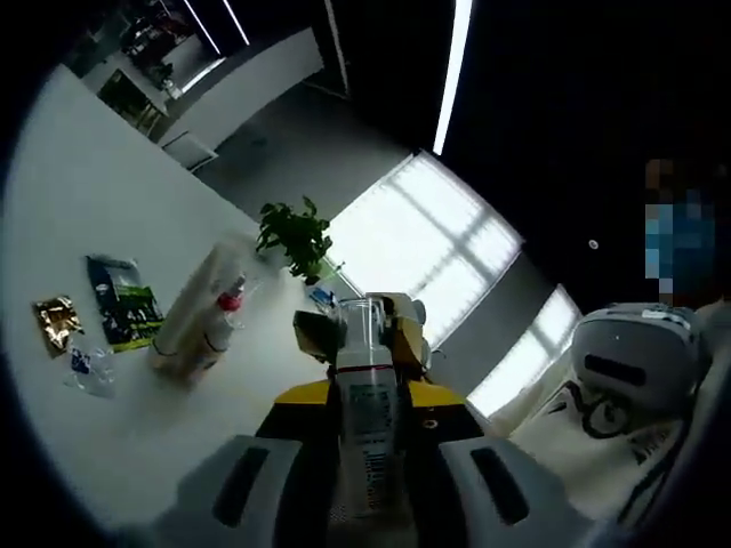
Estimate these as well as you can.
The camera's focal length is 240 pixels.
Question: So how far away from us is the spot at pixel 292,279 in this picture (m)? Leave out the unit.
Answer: 1.239

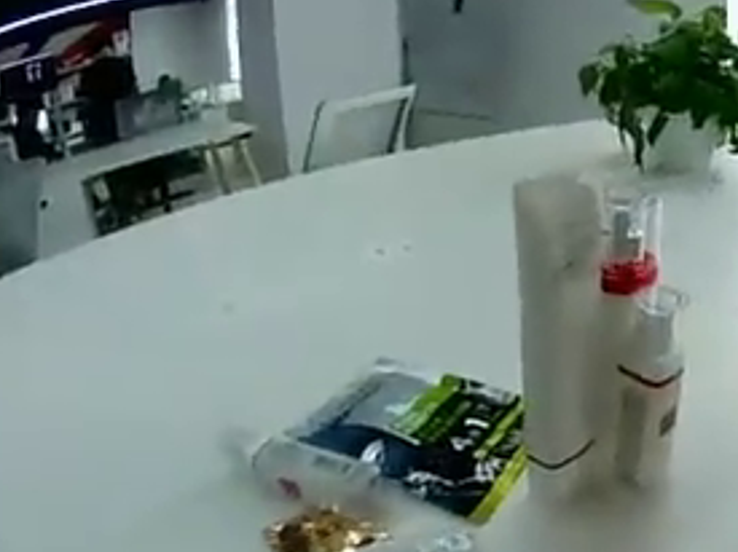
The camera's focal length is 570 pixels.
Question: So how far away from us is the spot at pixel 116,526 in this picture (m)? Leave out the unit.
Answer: 0.327

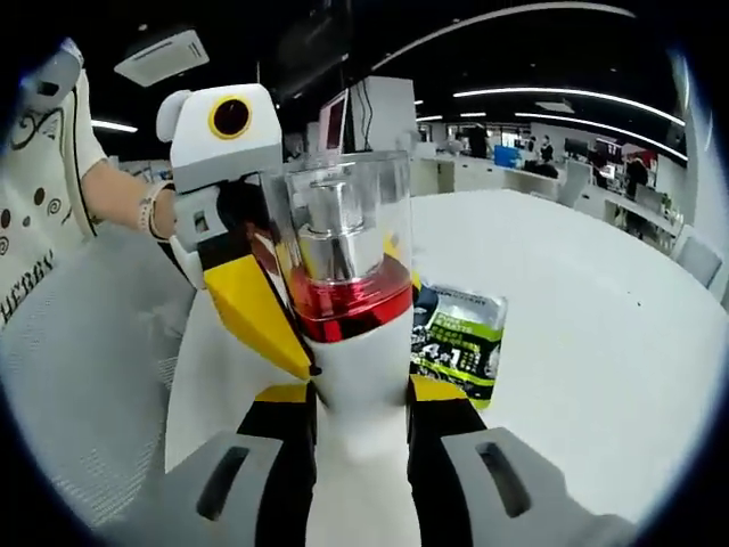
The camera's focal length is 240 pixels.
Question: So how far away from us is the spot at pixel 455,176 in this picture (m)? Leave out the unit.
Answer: 2.668

